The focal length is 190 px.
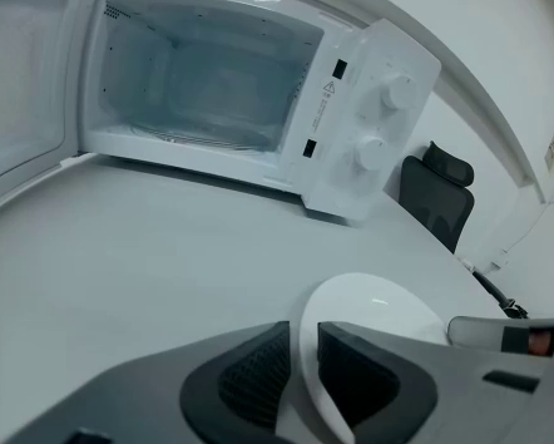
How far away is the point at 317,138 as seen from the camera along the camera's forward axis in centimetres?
22.7

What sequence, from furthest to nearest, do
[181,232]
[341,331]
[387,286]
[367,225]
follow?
[367,225], [181,232], [387,286], [341,331]

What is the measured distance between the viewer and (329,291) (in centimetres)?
13.7

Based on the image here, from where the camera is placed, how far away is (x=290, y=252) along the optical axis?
0.613 feet

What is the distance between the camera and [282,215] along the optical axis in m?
0.25

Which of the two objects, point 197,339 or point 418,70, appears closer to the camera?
point 197,339

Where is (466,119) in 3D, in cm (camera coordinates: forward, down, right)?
(74.4, -66.5, 113.1)

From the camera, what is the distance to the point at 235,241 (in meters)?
0.18

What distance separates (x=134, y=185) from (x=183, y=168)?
3.24 inches

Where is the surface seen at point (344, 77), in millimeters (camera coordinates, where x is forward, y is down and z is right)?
(185, -173, 73)

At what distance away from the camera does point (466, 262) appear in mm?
1191

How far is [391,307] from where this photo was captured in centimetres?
13.7

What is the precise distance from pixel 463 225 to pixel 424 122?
643 millimetres

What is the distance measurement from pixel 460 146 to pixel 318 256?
138.3 centimetres

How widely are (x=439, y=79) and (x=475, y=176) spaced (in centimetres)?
78.6

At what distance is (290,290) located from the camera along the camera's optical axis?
146 millimetres

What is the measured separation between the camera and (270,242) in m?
0.19

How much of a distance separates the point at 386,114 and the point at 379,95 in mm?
24

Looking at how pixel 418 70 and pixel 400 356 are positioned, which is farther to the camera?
pixel 418 70

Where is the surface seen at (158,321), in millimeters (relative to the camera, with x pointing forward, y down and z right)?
(99, 58, -73)

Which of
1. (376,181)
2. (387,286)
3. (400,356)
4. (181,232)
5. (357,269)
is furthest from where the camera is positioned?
(376,181)

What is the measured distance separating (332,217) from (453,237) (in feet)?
3.43
